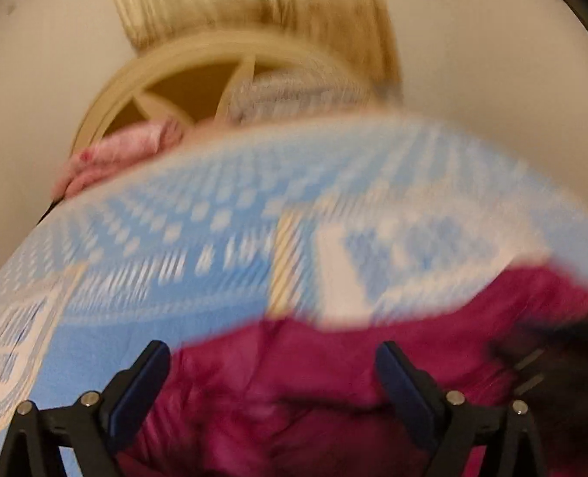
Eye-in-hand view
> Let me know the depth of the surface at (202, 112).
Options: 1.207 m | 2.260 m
1.207 m
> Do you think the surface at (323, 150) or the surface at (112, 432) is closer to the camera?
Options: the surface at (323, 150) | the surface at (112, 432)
the surface at (112, 432)
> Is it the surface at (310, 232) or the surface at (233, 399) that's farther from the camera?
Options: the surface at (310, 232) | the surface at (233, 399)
the surface at (310, 232)
